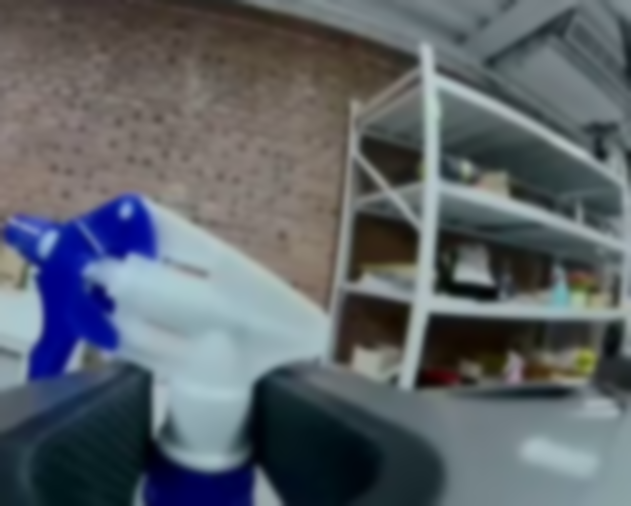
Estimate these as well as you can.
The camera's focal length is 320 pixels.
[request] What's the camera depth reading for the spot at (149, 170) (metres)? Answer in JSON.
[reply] {"result_m": 1.33}
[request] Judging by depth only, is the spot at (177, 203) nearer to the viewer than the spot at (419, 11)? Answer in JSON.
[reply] {"result": true}
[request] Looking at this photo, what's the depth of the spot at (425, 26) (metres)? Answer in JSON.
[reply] {"result_m": 2.13}
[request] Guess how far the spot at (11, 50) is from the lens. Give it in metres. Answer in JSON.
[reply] {"result_m": 0.96}
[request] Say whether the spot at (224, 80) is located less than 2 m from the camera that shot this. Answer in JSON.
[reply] {"result": true}
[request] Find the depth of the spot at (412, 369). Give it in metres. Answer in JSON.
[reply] {"result_m": 1.17}
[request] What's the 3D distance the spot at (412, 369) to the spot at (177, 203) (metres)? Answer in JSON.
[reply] {"result_m": 1.17}
